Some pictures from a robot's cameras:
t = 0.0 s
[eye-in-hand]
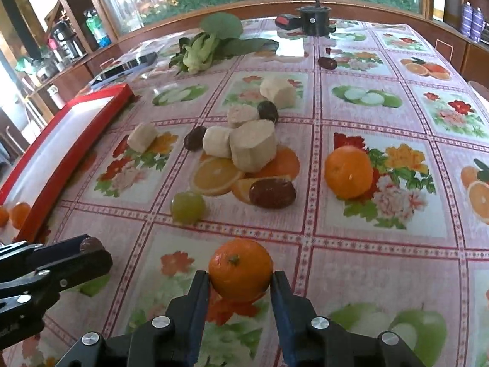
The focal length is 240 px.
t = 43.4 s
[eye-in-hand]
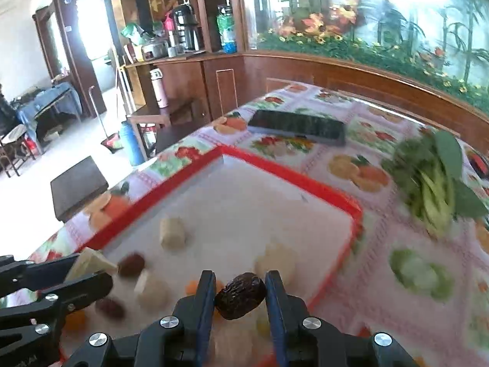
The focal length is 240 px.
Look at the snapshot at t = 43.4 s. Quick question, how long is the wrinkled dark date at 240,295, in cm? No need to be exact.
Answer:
3
